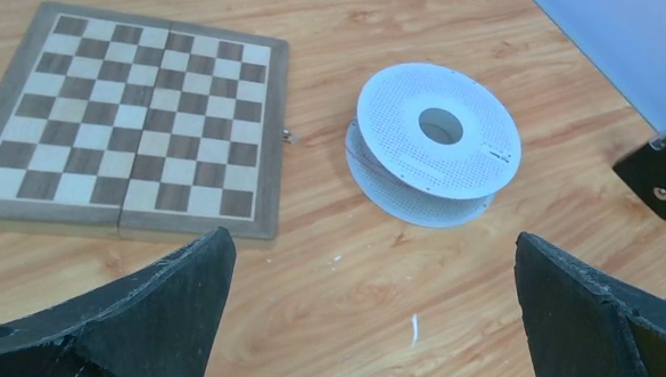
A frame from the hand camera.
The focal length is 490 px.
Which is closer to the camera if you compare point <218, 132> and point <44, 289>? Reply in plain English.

Point <44, 289>, it seems.

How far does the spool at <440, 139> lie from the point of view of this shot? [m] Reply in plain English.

Estimated at 0.574 m.

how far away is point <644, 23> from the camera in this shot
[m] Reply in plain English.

I'd estimate 0.787 m.

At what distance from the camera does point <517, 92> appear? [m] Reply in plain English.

I'd estimate 0.721 m.

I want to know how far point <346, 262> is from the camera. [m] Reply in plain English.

The depth is 0.515 m.

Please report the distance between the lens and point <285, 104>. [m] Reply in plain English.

Depth: 0.585 m.

